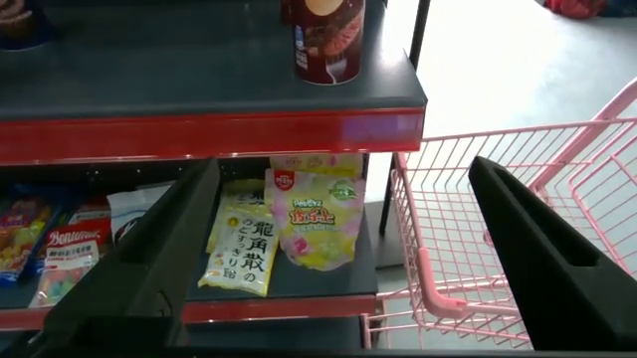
Kindly provide the distance between pixel (559, 42) and the pink cart seen at (428, 288). Measure in inches. Answer: roughly 120.1 inches
From the camera, how far is the pink cart seen at (428, 288)? Measure in inches. Answer: Close to 15.1 inches.
Measured from the camera, is pixel (479, 114) farther than pixel (332, 228)? Answer: yep
Depth-wise, which is further back, pixel (327, 44) or pixel (287, 331)? Answer: It's pixel (287, 331).
What distance is pixel (393, 48) from the camera at? Measure in inches. Answer: 14.1 inches from the camera.
Is pixel (101, 148) farther from the camera than pixel (559, 42)? Answer: nope
